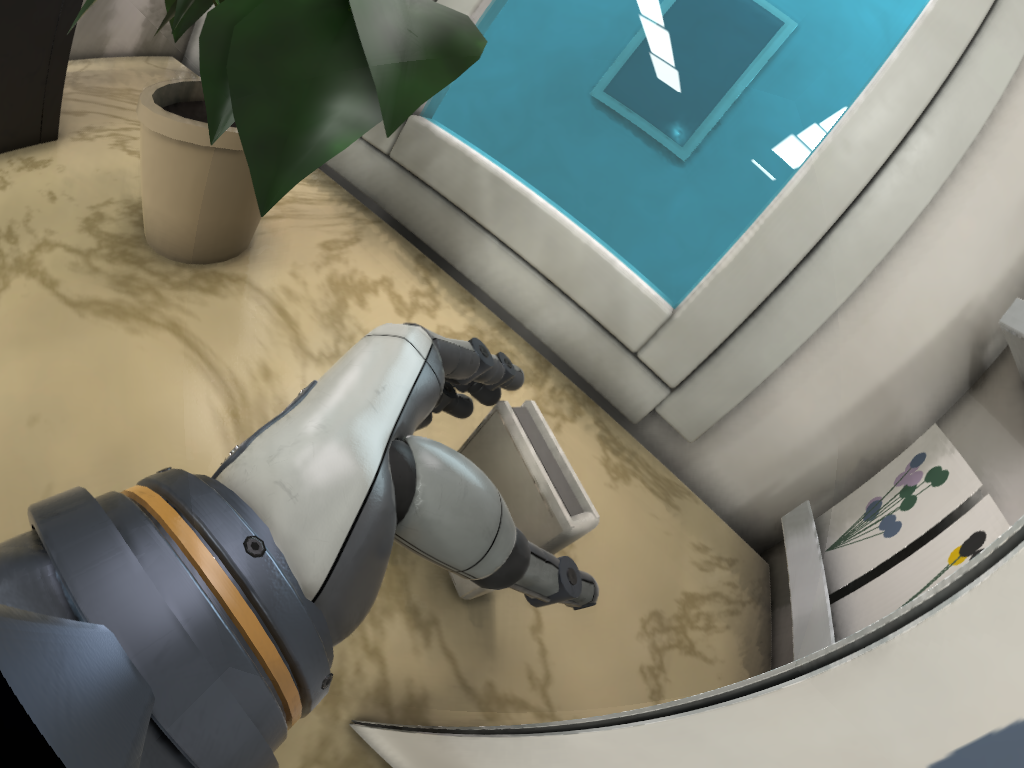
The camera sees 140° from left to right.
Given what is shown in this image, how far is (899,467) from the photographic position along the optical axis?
0.274 meters

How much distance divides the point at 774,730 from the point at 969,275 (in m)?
0.518

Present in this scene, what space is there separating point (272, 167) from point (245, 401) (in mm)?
158

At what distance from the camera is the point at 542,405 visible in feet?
1.277

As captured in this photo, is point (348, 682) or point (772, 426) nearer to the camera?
point (348, 682)

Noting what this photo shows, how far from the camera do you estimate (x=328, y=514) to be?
7.1 cm

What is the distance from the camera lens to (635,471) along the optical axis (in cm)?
40.2

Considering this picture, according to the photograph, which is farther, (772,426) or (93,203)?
(772,426)

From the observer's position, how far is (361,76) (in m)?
0.107

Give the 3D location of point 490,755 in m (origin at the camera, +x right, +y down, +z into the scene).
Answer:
(-0.005, 0.081, 0.066)

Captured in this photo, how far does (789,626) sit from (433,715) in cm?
39.1

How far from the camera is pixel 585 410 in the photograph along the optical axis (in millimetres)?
426

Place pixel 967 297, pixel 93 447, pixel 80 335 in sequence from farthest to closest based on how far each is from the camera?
pixel 967 297, pixel 80 335, pixel 93 447

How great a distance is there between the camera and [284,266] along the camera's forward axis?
31.5cm

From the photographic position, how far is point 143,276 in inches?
8.57

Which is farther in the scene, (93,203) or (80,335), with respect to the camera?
(93,203)

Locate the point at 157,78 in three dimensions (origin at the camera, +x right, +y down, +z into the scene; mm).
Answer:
(-642, -553, 412)

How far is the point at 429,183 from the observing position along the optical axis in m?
0.426

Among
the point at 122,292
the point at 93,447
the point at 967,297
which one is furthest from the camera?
the point at 967,297

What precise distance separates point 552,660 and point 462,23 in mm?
325

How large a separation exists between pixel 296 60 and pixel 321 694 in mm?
172

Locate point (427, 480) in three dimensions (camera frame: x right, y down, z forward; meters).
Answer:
(-0.020, 0.023, 0.095)

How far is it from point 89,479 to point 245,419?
0.103m
